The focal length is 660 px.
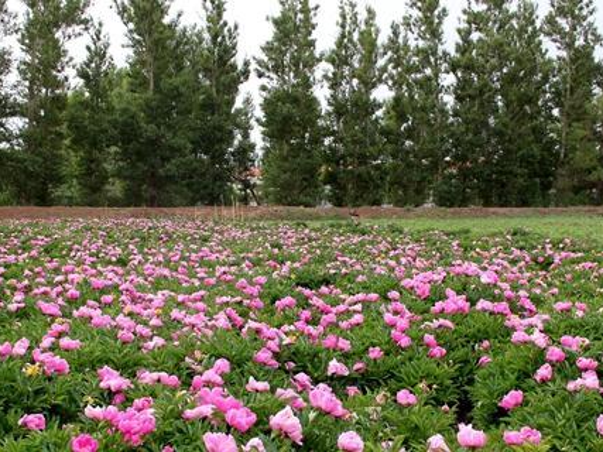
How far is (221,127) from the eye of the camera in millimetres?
35450

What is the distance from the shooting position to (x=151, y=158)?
112ft

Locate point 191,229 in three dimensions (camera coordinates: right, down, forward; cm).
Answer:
(-262, 8, 1569)

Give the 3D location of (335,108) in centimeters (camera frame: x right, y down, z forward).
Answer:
(190, -661, 3692)

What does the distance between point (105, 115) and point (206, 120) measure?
17.2 feet

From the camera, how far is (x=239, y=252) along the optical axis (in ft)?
33.0

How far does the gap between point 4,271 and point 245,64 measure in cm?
3241

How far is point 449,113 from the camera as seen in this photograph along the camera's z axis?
3742 centimetres

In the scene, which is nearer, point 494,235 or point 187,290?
point 187,290

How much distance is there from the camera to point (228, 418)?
7.13 ft

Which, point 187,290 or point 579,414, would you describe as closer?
point 579,414

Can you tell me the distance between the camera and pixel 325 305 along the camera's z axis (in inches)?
196

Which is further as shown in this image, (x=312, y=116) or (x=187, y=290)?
(x=312, y=116)

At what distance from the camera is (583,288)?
21.7 feet

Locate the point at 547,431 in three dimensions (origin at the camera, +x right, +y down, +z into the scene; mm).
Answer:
(1017, 850, 2717)

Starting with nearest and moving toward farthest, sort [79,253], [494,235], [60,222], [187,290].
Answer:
1. [187,290]
2. [79,253]
3. [494,235]
4. [60,222]

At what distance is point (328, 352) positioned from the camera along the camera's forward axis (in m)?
3.84

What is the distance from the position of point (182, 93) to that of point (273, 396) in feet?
109

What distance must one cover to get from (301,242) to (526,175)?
29.3 metres

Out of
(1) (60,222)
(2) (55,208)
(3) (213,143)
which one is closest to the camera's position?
(1) (60,222)

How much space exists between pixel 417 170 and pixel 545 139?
8.44m

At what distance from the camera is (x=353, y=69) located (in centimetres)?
3704

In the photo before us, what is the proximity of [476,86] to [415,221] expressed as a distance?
14.5m
